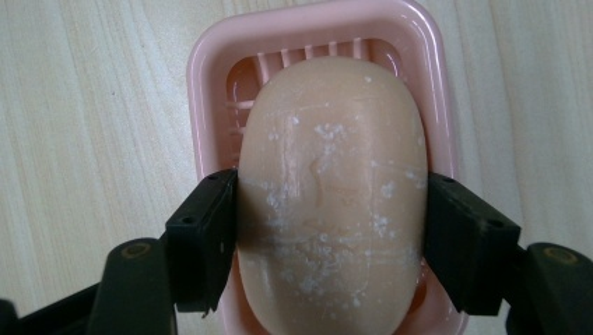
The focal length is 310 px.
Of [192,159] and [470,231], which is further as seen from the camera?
[192,159]

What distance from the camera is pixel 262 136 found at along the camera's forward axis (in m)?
0.075

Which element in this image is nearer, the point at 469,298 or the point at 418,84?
the point at 469,298

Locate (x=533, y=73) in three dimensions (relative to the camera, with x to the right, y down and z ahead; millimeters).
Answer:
(96, -38, 122)

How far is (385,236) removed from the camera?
7.1 centimetres

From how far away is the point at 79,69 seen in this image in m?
0.140

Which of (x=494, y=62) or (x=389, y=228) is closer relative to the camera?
(x=389, y=228)

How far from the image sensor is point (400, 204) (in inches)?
2.82

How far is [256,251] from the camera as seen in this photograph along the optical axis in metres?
0.077

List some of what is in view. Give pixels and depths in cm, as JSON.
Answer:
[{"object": "pink soap dish", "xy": [203, 84], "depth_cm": 10.0}, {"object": "soap bar", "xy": [333, 173], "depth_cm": 7.0}]

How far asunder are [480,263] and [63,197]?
0.169m

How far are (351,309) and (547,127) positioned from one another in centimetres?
11.4

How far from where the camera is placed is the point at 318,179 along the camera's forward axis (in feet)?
0.231

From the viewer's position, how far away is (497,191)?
12.6cm

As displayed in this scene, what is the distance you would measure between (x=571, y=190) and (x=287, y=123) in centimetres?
12.6

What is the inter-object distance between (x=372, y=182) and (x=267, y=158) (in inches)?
1.00

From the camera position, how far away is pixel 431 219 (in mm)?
79

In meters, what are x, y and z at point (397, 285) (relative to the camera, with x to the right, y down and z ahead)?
(0.025, 0.029, 0.073)
